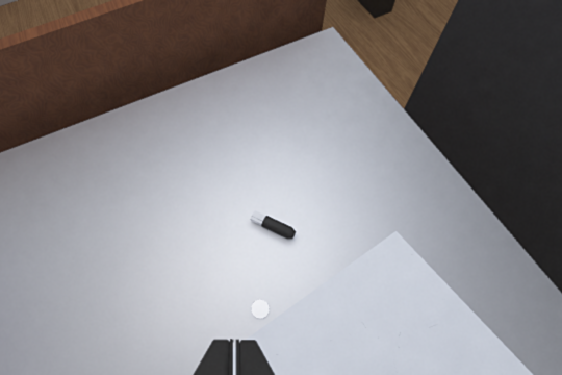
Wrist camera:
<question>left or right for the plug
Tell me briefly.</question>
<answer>It's right for the plug.</answer>
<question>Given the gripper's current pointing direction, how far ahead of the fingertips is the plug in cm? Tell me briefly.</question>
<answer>Roughly 27.8 cm.</answer>
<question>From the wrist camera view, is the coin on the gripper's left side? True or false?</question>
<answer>false</answer>
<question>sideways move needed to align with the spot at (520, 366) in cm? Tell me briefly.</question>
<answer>About 27.3 cm right, I think.</answer>
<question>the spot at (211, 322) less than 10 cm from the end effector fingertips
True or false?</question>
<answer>false</answer>
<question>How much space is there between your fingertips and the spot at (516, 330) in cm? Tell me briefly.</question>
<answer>I estimate 36.6 cm.</answer>
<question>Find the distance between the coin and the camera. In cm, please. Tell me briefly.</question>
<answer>Around 40.6 cm.</answer>
